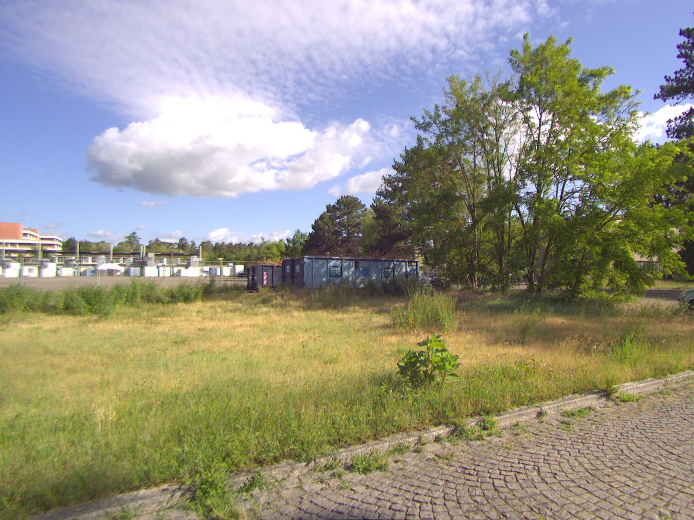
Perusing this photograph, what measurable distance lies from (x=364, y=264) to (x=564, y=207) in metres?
9.13

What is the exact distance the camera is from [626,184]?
12.7 m

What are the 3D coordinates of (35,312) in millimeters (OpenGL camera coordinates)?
(-8716, -1429, -12589)

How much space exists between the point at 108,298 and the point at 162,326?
418cm

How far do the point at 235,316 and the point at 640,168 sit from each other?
491 inches

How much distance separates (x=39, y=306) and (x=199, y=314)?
16.8 feet

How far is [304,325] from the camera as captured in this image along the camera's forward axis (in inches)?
414

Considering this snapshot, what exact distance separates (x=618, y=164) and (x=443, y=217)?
7.12 metres

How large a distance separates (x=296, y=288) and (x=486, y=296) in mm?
7297

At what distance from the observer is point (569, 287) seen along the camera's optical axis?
14.2 meters

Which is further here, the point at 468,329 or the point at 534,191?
the point at 534,191

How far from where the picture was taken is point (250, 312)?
13.1m

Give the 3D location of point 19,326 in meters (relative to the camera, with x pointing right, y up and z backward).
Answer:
(-7.57, -1.48, -10.41)

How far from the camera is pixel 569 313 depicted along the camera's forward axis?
1200 centimetres

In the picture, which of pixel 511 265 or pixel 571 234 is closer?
pixel 571 234

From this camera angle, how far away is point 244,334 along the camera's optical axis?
30.1 feet

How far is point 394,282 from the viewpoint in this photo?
1862 centimetres

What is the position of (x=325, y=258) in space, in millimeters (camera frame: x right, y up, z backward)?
(-947, 56, -19695)

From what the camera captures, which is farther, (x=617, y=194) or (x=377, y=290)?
(x=377, y=290)

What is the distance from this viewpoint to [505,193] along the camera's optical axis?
15.3m

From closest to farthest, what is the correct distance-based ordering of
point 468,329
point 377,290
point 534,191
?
point 468,329
point 534,191
point 377,290

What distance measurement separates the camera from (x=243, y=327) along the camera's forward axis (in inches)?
401

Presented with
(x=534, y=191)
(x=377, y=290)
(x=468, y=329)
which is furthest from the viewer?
(x=377, y=290)
